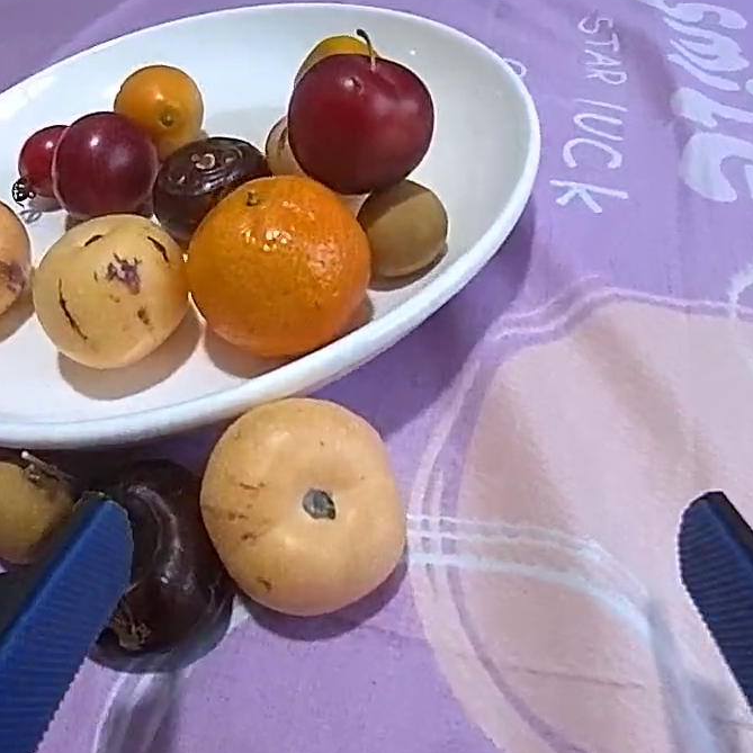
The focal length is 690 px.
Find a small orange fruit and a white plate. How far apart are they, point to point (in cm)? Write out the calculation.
Small orange fruit: at (278, 258), depth ≈ 16.4 cm
White plate: at (3, 385), depth ≈ 18.7 cm
Gap in the image plane ≈ 9.9 cm
Depth gap = 18.7 - 16.4 = 2.3 cm
Distance = √(gap in the image plane² + depth gap²) = √(9.9² + 2.3²) = 10.2 cm
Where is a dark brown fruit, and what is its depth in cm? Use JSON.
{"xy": [203, 171], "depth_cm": 21.9}
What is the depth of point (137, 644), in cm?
12.6
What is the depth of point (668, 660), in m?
0.128
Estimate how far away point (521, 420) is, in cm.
17.7
